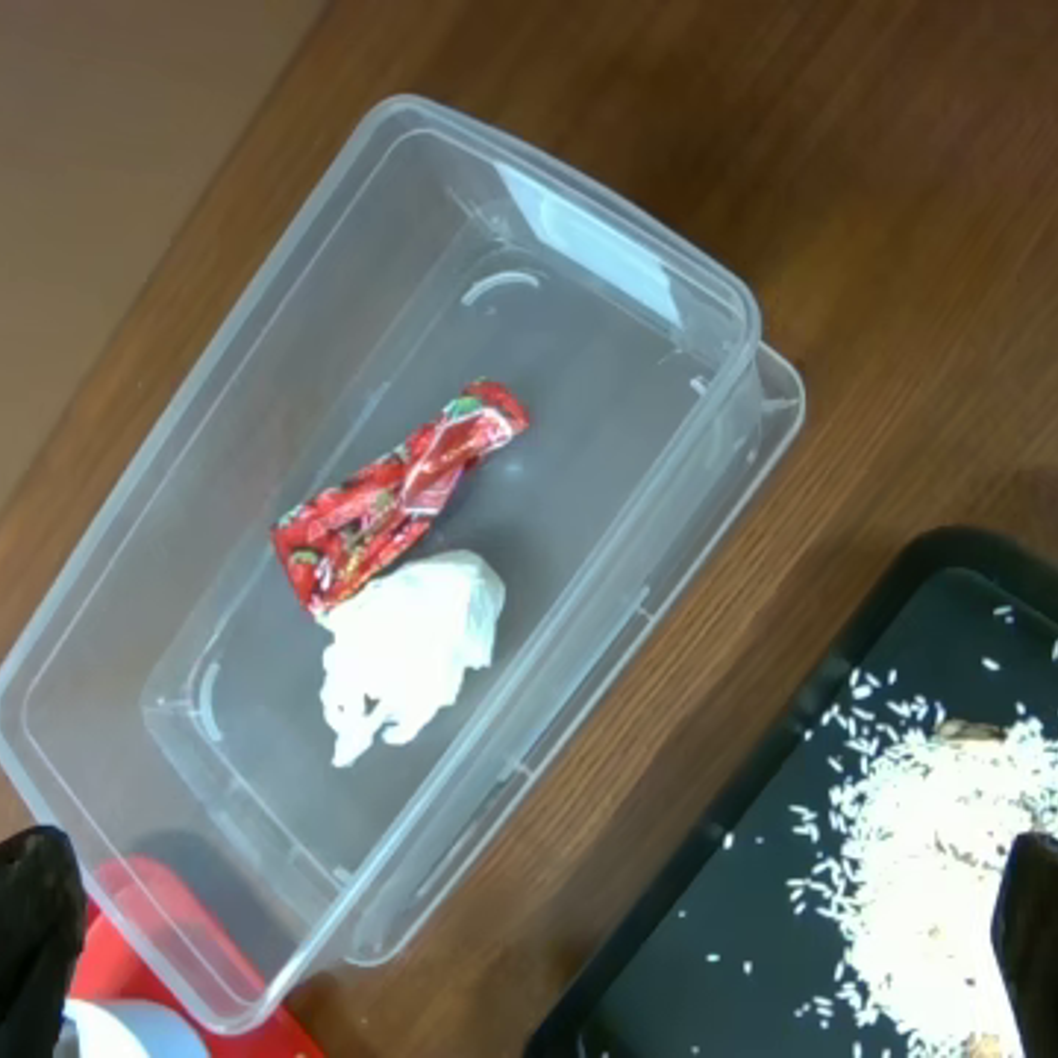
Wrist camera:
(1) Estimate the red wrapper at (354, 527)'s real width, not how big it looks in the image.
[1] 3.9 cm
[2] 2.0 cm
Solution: 1
